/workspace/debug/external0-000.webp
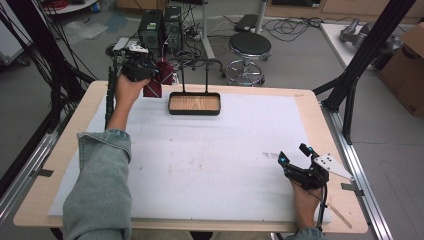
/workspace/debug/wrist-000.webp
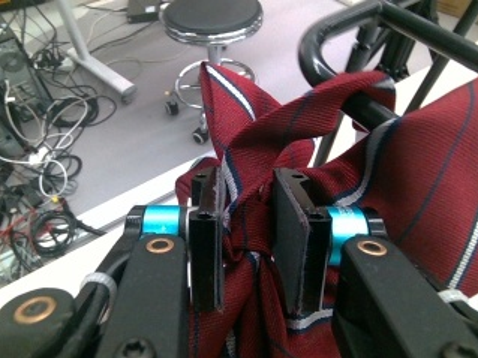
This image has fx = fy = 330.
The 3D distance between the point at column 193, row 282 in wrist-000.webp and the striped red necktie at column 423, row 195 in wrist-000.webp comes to 63 millimeters.
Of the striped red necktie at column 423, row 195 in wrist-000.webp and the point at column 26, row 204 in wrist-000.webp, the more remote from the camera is the point at column 26, row 204 in wrist-000.webp.
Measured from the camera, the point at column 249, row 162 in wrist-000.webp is 102 millimeters away.
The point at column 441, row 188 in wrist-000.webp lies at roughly 86 millimeters from the camera.
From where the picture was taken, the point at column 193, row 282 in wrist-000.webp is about 79 millimeters away.
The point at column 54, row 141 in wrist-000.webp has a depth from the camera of 1259 millimeters.
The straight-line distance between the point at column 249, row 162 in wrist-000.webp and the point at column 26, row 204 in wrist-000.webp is 1234 millimeters.
